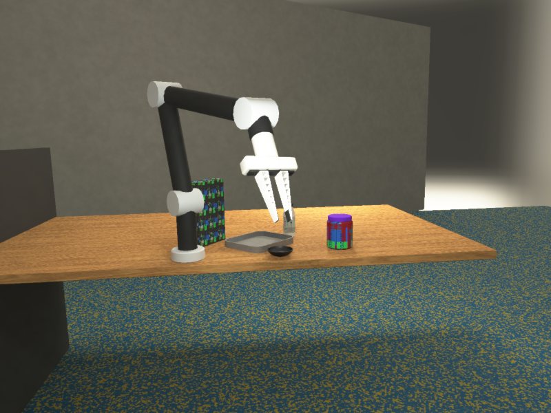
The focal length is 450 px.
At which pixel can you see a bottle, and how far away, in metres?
(290, 225), 1.696 metres

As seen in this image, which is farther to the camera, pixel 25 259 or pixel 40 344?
pixel 40 344

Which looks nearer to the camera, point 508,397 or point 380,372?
point 508,397

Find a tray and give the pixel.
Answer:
[258, 241]

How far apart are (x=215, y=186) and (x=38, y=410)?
1.195 metres

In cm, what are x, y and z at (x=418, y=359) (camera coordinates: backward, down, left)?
(-216.8, 74.6, -69.6)

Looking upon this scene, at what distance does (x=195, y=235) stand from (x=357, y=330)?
4.782 feet

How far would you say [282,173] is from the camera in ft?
3.571

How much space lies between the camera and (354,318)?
266.9 centimetres

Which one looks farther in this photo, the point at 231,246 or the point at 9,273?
the point at 231,246

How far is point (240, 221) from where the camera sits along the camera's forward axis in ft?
6.609

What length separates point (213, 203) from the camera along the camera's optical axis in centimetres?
159.8

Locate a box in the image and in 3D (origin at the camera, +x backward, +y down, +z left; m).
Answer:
[211,212], at (-1.591, 0.021, 0.230)

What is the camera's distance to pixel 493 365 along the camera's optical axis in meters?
2.103

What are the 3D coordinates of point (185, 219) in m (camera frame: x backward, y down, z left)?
(-1.366, 0.039, 0.276)

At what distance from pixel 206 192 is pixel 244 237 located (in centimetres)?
22.6

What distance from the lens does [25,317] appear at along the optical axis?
1869mm

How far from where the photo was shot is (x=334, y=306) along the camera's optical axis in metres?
2.857

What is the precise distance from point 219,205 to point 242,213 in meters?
0.599

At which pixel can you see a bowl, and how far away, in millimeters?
(280, 250), 1468 millimeters

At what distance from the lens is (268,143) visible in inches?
42.68
